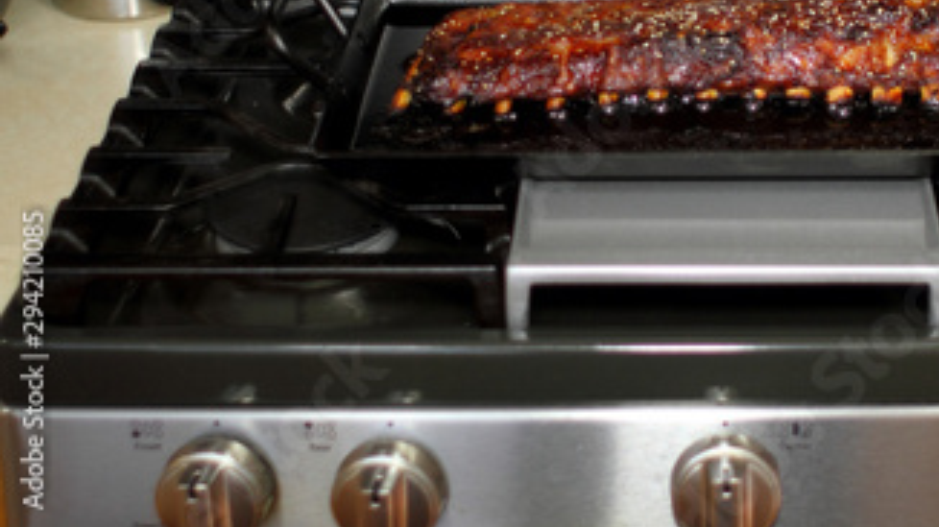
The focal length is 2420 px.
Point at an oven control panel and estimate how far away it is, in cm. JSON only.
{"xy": [727, 470], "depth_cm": 124.0}
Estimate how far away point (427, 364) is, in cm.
124.3
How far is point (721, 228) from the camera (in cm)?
129.4
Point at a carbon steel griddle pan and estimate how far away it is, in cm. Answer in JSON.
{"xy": [730, 131], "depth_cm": 137.9}
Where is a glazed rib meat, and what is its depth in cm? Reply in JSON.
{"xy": [721, 47], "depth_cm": 141.1}
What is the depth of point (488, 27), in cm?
144.0
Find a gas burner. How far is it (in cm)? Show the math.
Pixel: (295, 220)
Edge pixels: (205, 214), (393, 226)
Size in the image = sqrt((393 - 205)**2 + (226 - 214)**2) = 188 px
Physical size ~ 10.3 cm
Distance from the camera = focal length * physical size / size in the image = 2420 * 10.3 / 188 = 132.6 cm
